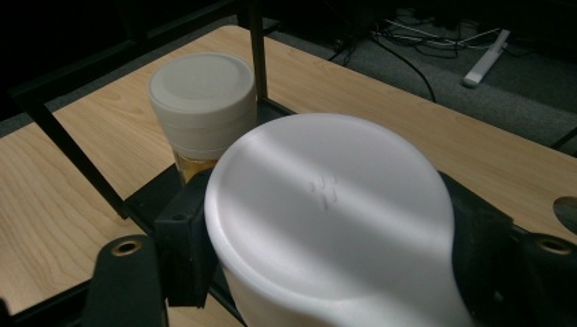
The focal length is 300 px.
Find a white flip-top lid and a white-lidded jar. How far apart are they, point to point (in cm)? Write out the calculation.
White flip-top lid: pixel (330, 209), depth ≈ 5.9 cm
White-lidded jar: pixel (200, 86), depth ≈ 15.1 cm
Difference in the image plane ≈ 7.2 cm
Depth difference = 15.1 - 5.9 = 9.2 cm
Total distance = √(difference in the image plane² + depth difference²) = √(7.2² + 9.2²) = 11.7 cm
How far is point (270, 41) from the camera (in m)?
0.490
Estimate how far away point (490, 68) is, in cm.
157.9
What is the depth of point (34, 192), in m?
0.292
